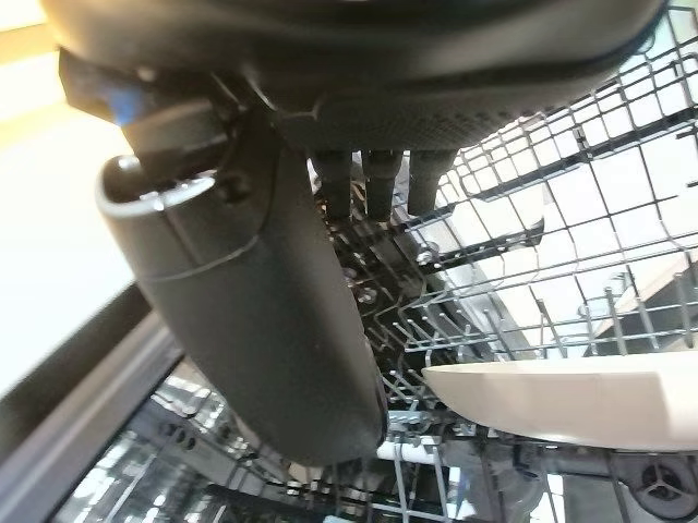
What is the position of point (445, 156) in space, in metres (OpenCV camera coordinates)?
(0.030, -0.036, 0.102)

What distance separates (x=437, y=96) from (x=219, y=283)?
0.045 m

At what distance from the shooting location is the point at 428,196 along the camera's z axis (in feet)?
0.432

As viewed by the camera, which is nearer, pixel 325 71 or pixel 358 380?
pixel 325 71

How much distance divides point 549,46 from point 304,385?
0.266 ft

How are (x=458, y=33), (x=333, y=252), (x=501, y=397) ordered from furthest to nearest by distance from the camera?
(x=501, y=397)
(x=333, y=252)
(x=458, y=33)

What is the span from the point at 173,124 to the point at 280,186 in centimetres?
1.8

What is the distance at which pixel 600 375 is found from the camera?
11.8 centimetres

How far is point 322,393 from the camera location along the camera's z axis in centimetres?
9.1

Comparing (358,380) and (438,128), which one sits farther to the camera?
(358,380)

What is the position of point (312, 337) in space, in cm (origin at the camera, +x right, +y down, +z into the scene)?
(-0.8, 1.5, 7.5)

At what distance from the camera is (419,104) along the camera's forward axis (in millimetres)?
50

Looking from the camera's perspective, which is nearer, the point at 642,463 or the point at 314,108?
the point at 314,108

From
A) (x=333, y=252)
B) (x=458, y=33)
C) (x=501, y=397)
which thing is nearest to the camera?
(x=458, y=33)

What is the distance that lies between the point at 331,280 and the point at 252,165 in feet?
0.111

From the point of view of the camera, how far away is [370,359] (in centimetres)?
11.2

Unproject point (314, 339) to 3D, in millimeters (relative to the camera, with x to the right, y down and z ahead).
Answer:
(-8, 15, 76)

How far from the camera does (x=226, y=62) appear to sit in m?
0.040

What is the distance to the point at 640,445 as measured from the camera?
11.5cm

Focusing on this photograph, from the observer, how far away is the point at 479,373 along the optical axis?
0.518ft

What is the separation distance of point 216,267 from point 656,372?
0.140 m

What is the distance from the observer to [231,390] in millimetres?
71
